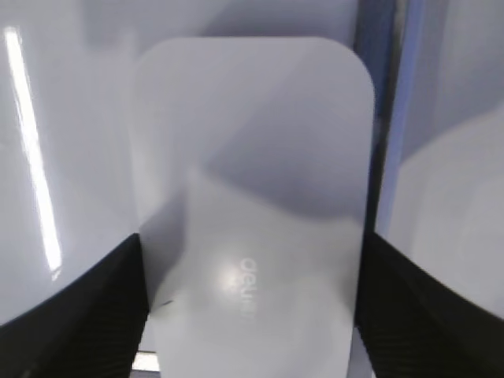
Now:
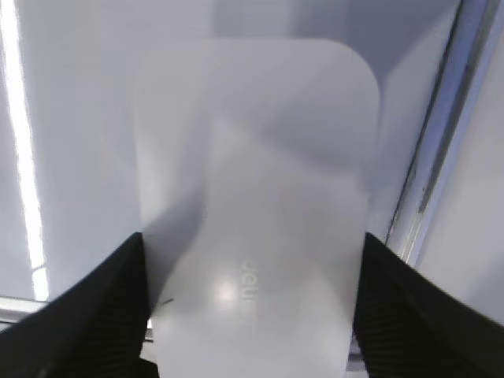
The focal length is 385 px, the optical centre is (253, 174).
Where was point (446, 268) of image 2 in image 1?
[439, 258]
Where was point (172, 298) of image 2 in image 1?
moved
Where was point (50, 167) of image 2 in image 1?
out of view
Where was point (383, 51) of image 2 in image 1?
out of view
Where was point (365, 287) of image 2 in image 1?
on the gripper
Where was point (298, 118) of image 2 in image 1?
out of view
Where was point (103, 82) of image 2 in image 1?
out of view
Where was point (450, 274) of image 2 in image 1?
[447, 266]
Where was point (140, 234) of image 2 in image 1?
on the gripper
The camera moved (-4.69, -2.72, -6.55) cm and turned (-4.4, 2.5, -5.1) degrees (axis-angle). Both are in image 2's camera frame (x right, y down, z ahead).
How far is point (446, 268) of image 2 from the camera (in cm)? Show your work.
Same point in image 1: (439, 258)
Lens distortion: small
Corrected for the turn = (439, 258) rotated by (4.4, -2.5, 5.1) degrees = (410, 241)
Shift in x = 410 - 446 = -36 px
Pixels from centre = 410 - 253 = 157 px
Depth = (focal length * move right - pixels from centre * move ahead) / shift = (385 * (-4.69) - 157 * (-6.55)) / (-36) = (-1805.65 - (-1028.35)) / (-36) = -777.3 / (-36) = 21.6 cm
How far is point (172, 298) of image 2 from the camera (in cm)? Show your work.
Same point in image 1: it moved, so can't triangulate
Depth by eye ≈ 11.1 cm
